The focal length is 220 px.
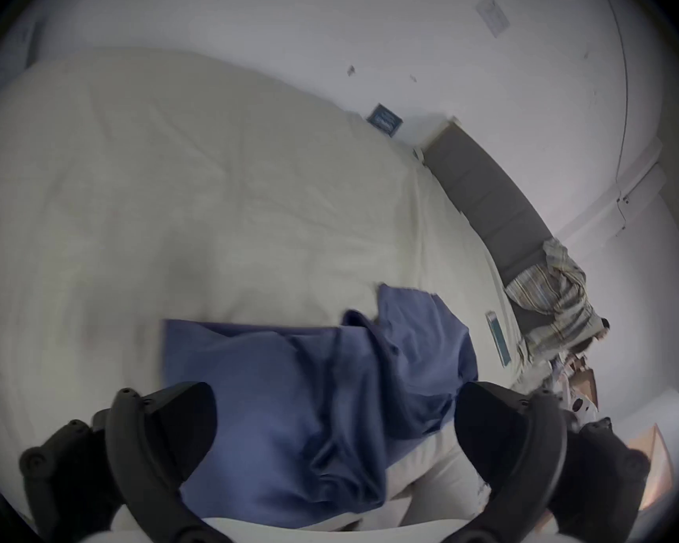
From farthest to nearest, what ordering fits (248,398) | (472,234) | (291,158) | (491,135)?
(491,135)
(472,234)
(291,158)
(248,398)

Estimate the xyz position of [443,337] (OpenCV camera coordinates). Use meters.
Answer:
(0.156, 0.099, 0.305)

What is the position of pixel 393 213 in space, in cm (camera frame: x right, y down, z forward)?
(11.9, -12.6, 47.5)

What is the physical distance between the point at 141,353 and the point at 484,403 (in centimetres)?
20.9

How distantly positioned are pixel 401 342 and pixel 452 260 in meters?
0.381

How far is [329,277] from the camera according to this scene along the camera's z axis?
27.6 centimetres

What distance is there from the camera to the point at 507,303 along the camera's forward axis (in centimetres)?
64.7

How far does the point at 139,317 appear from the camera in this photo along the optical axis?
0.130 meters

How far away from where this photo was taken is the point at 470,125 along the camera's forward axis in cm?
104.7

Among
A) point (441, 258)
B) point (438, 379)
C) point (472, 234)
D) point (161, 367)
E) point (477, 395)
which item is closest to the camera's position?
point (477, 395)

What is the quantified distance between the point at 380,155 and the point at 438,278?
0.451 meters

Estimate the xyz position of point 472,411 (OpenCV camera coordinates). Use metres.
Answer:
(0.052, 0.054, 0.066)

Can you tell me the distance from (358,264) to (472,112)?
4.486 ft

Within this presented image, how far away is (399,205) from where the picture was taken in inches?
20.25

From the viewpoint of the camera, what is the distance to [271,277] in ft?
0.746

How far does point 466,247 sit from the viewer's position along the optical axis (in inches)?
26.70

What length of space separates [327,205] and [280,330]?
22.2 cm

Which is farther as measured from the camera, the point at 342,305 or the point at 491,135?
the point at 491,135

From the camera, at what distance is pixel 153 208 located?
6.82 inches

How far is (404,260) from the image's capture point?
40.3 centimetres

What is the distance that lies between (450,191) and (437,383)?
962 millimetres

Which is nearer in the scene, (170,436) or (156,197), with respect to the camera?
(170,436)

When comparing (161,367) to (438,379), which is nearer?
(161,367)
